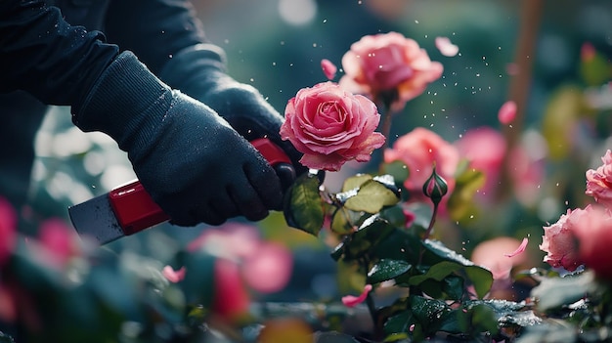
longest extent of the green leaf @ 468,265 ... 0.070 m.
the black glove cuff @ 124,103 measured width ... 0.080 m.
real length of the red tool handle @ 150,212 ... 0.158 m.
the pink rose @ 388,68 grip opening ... 0.099 m.
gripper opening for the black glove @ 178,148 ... 0.088 m.
